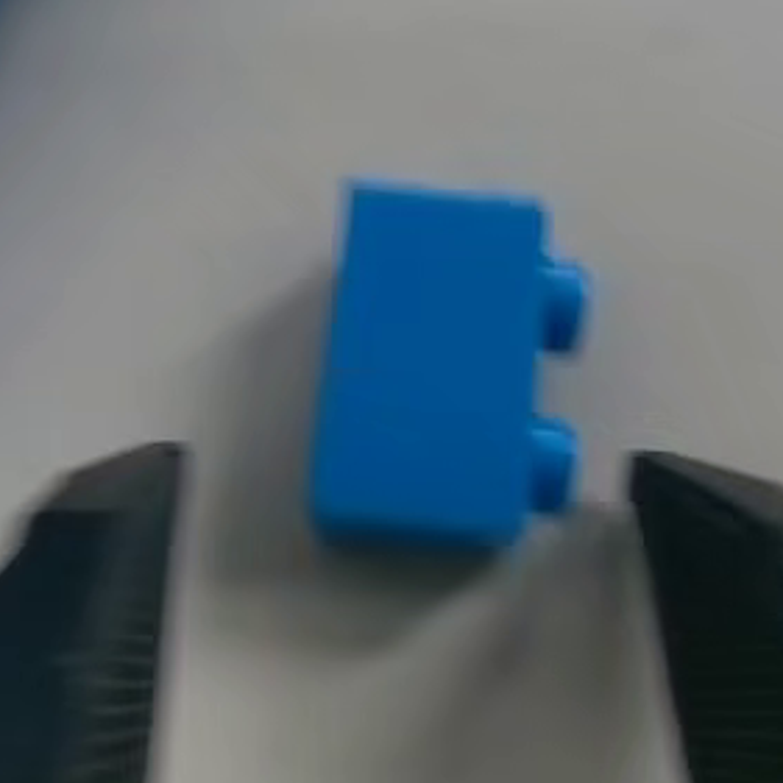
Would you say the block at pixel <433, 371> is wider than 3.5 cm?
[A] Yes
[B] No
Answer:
B
